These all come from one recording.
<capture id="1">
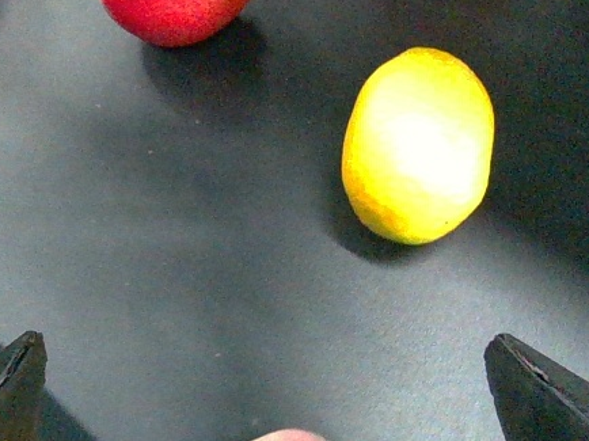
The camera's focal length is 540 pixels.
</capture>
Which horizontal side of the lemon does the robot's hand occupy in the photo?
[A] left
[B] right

[A] left

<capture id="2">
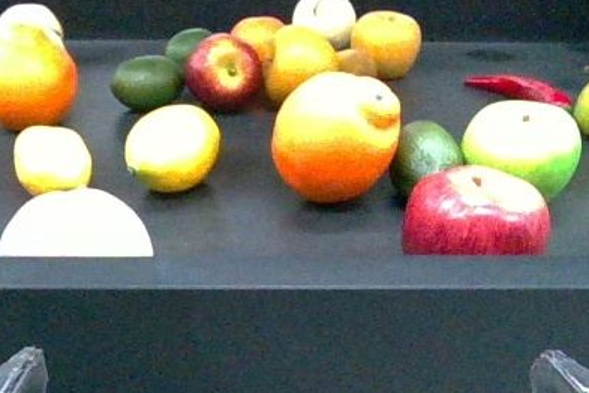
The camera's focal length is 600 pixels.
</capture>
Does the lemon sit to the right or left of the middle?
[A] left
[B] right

[A] left

